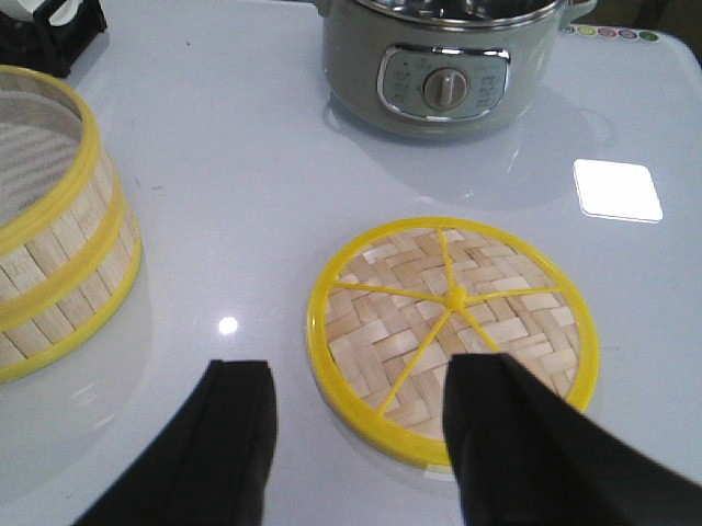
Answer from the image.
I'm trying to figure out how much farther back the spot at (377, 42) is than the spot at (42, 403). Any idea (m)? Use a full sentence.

In this image, the spot at (377, 42) is behind the spot at (42, 403) by roughly 0.110 m.

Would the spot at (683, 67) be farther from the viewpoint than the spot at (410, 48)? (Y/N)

Y.

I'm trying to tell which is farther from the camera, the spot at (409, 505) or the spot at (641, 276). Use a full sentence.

Looking at the spot at (409, 505) and the spot at (641, 276), the one further back is the spot at (641, 276).

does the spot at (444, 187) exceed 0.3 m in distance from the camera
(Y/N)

Y.

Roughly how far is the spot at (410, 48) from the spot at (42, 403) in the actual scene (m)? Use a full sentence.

The spot at (410, 48) and the spot at (42, 403) are 0.402 m apart.

